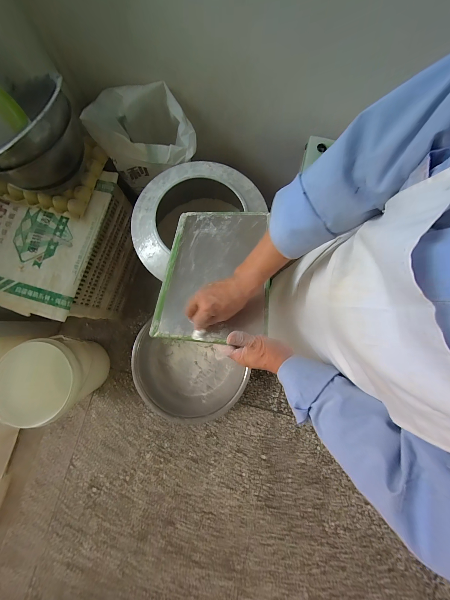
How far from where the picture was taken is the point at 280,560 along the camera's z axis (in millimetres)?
1148

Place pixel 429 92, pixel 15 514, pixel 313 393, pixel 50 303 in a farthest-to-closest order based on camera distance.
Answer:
pixel 15 514, pixel 50 303, pixel 313 393, pixel 429 92

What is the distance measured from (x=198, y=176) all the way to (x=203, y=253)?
0.725ft

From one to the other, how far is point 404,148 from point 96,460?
1531mm

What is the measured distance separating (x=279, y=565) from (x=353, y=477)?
1.312 metres

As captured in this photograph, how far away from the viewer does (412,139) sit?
8.14 inches

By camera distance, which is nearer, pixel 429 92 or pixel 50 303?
pixel 429 92

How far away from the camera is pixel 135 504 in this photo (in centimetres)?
114.7

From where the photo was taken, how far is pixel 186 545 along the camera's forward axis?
1.144 m

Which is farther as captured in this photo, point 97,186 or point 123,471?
point 123,471

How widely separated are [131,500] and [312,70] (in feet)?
5.586

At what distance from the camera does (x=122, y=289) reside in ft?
3.575

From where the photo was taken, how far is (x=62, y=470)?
3.745 ft

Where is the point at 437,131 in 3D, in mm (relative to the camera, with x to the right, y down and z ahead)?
(173, -139, 187)

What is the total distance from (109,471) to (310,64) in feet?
5.404

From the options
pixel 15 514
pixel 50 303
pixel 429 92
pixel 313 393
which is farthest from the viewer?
pixel 15 514

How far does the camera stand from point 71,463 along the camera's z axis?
45.27 inches

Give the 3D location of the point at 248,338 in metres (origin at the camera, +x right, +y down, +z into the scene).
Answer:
(0.037, 0.061, 0.396)

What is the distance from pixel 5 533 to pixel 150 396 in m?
0.913

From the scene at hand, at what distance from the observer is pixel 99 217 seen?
69.9cm

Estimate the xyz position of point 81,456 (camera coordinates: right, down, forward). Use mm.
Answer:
(-709, 755, 1148)

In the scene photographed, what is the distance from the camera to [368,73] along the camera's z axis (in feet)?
1.542

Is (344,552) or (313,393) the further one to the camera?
(344,552)
